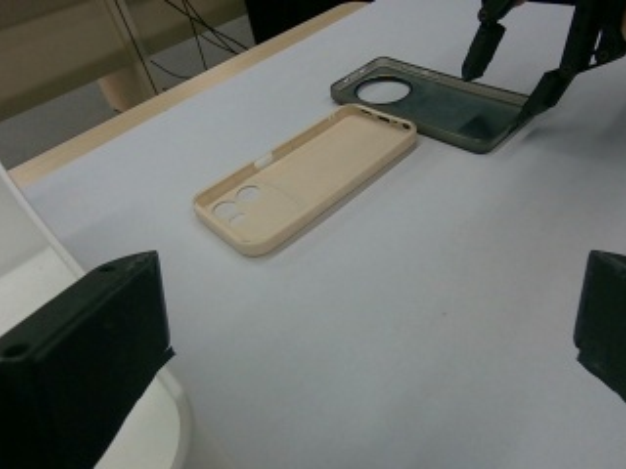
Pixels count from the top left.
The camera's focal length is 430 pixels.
<question>the depth at the surface at (544, 30) (cm)?</question>
<answer>43.9 cm</answer>
<question>Which of the surface at (452, 301) and the surface at (116, 45) is the camera farther from?</question>
<answer>The surface at (116, 45)</answer>
<question>Need depth of the surface at (310, 432) from the camera. (Unit: cm)</question>
<answer>18.3 cm</answer>
<question>distance from the surface at (310, 432) to the surface at (517, 319) (cm)?</question>
<answer>11.4 cm</answer>
<question>Could you estimate how far the surface at (517, 319) is from the camera (cm)?</question>
<answer>20.5 cm</answer>
